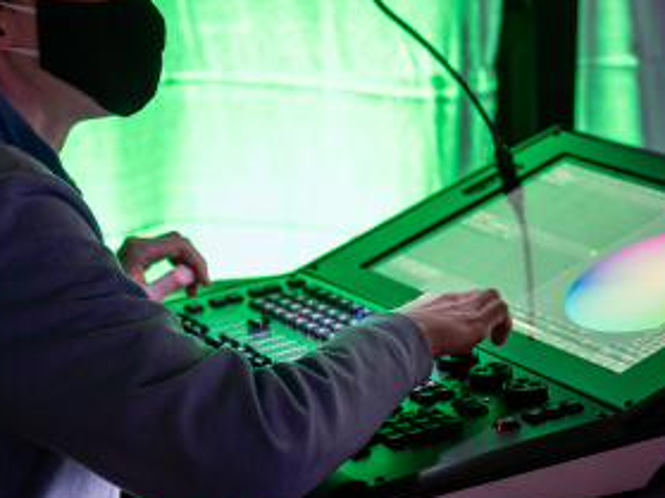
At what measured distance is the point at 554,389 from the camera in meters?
1.15

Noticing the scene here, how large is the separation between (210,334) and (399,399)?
389 millimetres

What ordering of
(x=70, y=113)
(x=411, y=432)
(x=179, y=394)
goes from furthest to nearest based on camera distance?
(x=70, y=113)
(x=411, y=432)
(x=179, y=394)

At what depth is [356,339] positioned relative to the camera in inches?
40.6

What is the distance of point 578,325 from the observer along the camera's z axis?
1254 millimetres

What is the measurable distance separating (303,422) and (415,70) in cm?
114

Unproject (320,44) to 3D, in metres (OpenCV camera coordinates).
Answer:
(-0.02, -0.34, 1.94)

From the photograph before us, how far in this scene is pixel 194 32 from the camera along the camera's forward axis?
189cm

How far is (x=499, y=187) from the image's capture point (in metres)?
1.55

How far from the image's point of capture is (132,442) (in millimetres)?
869

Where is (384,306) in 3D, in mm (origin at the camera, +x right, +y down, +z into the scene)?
(63, 69, 1397)

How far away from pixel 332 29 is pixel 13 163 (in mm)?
1042

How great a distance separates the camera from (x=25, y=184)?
0.94 metres

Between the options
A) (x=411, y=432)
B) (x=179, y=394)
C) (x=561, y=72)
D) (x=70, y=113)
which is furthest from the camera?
(x=561, y=72)

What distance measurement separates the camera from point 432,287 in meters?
1.41

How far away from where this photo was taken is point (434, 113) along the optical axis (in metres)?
1.97

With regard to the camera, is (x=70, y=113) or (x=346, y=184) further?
(x=346, y=184)

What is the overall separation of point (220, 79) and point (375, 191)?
13.0 inches

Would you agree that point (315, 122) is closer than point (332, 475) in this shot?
No

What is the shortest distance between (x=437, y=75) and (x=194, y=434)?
120cm

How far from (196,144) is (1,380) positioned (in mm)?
1096

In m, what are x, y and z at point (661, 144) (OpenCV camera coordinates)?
(0.56, -0.18, 2.01)

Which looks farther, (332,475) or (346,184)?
(346,184)
